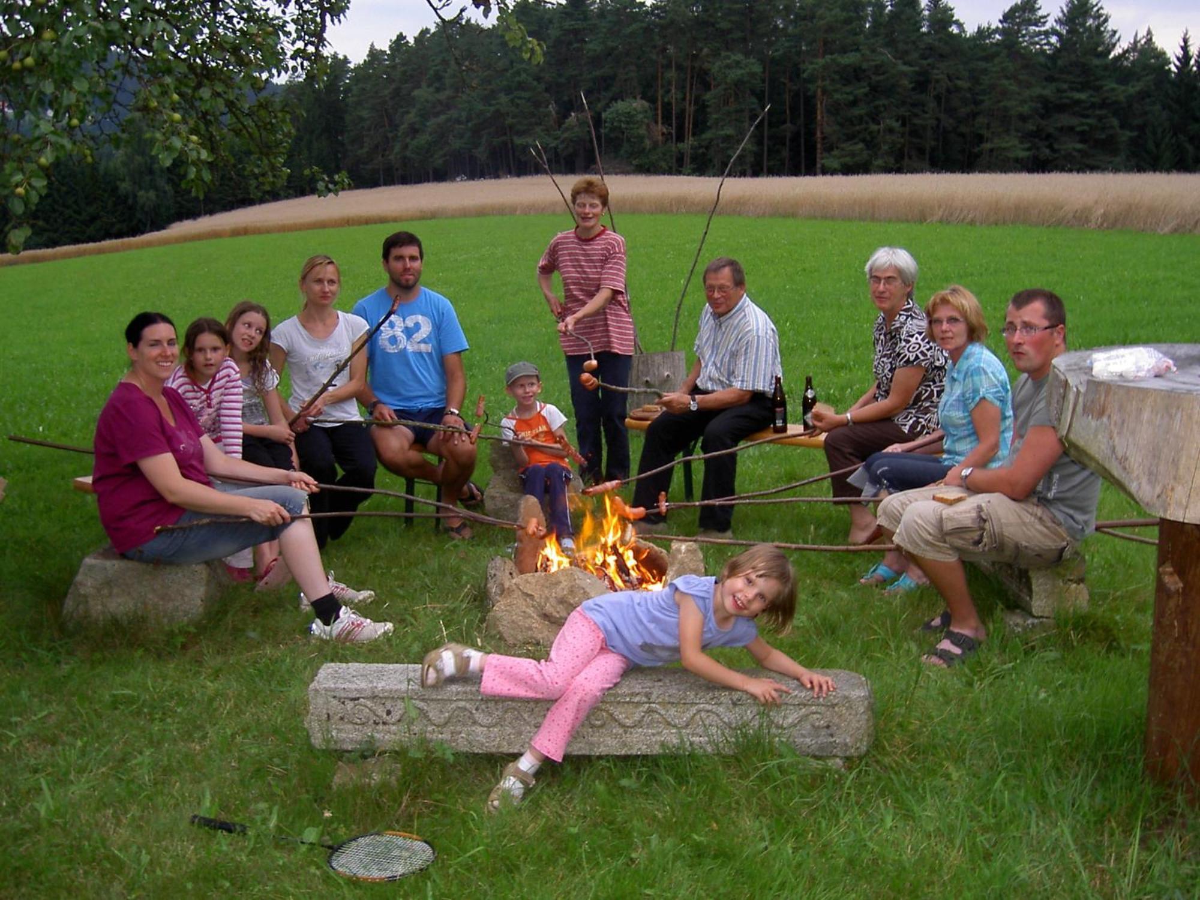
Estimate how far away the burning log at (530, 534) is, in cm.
540.6
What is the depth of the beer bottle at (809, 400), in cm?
663.3
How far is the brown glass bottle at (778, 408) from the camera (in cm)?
645.3
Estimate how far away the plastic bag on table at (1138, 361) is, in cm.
300.6
